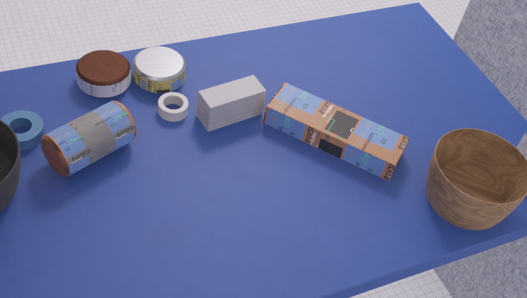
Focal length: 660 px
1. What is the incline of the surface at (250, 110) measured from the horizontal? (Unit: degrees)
90
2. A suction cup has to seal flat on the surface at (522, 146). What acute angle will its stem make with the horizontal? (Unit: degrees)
0
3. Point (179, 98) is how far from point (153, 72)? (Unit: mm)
58
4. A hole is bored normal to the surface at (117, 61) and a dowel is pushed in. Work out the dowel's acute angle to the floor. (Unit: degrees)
90
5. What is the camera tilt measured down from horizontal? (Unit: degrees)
47
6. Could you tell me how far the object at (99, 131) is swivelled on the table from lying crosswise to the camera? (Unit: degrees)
45
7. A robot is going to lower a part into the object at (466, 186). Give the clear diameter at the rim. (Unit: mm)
141
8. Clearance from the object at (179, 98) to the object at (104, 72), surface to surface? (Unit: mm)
61
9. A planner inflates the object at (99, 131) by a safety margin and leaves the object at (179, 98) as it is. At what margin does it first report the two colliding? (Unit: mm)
67
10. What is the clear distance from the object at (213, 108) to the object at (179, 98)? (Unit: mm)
13
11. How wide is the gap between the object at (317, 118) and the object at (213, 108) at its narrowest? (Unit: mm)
10
